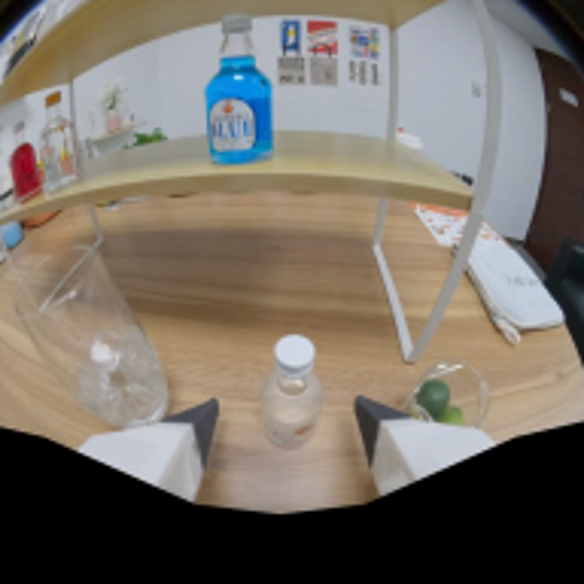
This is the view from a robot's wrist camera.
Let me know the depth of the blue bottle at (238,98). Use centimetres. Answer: Roughly 11.1 centimetres.
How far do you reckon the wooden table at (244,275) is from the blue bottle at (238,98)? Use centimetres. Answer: I get 22.6 centimetres.
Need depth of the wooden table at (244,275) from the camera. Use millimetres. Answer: Its depth is about 320 millimetres.
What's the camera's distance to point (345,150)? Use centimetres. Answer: Roughly 17.9 centimetres from the viewpoint.
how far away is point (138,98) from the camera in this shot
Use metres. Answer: 1.187 metres from the camera.
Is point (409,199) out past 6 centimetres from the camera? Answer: Yep.
